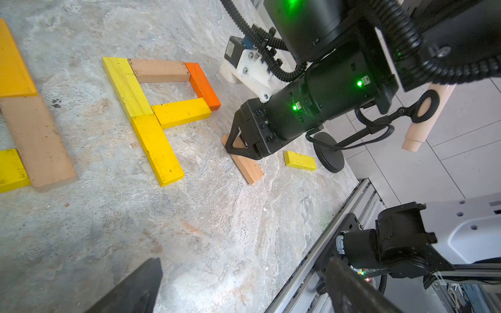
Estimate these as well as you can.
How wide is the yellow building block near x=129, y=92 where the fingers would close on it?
roughly 3 centimeters
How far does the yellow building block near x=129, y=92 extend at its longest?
roughly 9 centimeters
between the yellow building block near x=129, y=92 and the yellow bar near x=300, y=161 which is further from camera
the yellow bar
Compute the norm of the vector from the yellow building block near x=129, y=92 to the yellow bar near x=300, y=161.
roughly 32 centimeters
